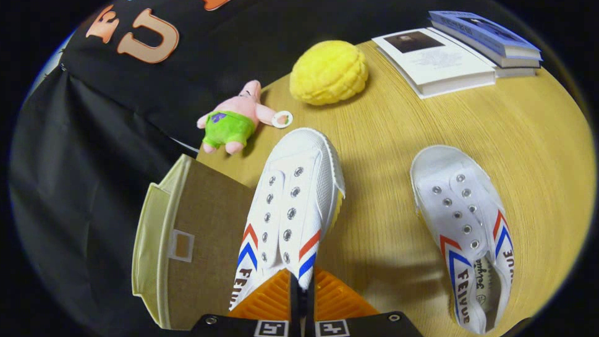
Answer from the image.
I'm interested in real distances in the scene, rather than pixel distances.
distance the spot at pixel (130, 169) and the spot at pixel (179, 307)
Answer:
~0.954 m.
Work out how far the spot at pixel (179, 307) is from the camera's viewpoint.
Answer:
~0.149 m.
What's the distance between the spot at pixel (444, 83) and the spot at pixel (190, 230)?
Answer:
~0.424 m.
The spot at pixel (283, 258) is how far from the camera?
Answer:
~0.124 m.
